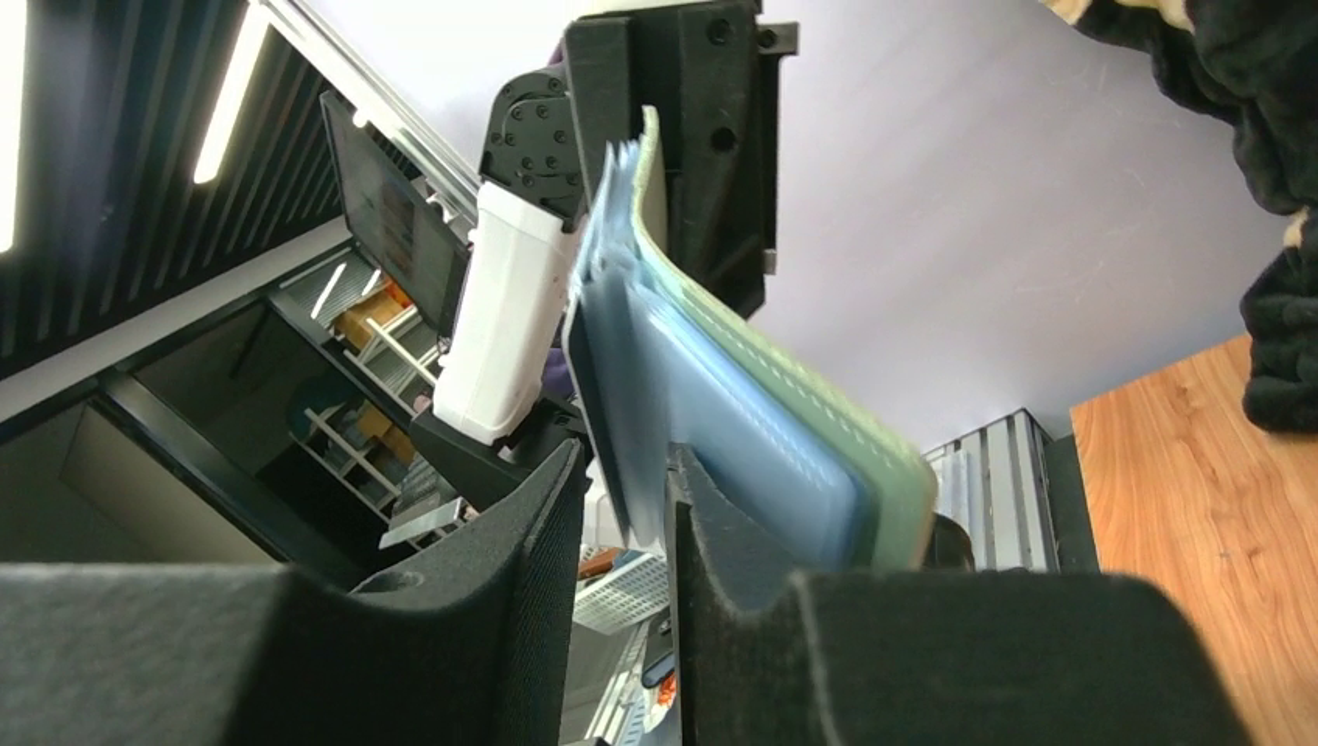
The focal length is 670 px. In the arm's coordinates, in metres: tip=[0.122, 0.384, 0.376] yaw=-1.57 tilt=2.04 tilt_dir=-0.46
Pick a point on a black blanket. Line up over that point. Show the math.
Black blanket: pixel (1233, 47)
Going straight down, the gripper lands: below the picture
Gap right in the picture ~ 0.345 m
Gap up in the picture ~ 0.262 m
Picture right, in the arm's axes = (cos(yaw), sin(yaw)) = (cos(-1.57), sin(-1.57)) = (0.001, -1.000)
Picture up, in the arm's axes = (-sin(yaw), cos(yaw)) = (1.000, 0.001)
Move = gap right * picture right + gap up * picture up = 0.345 * (0.001, -1.000) + 0.262 * (1.000, 0.001) = (0.262, -0.345) m
Target = tip + move = (0.122, 0.384) + (0.262, -0.345) = (0.384, 0.039) m
Length of the move = sqrt(0.262**2 + (-0.345)**2) = 0.433 m
Lined up already (within 0.02 m)? 0.433 >= 0.02, so no
